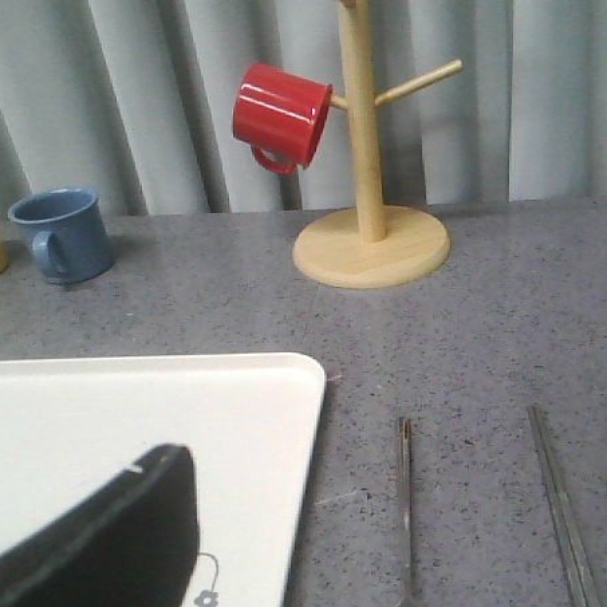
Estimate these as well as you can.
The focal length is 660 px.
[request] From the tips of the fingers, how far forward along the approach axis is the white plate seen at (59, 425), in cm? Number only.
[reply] 28.5
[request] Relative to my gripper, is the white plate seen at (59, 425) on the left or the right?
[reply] left
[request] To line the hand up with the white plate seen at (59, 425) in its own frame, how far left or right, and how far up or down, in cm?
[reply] 22.8 left and 15.7 down
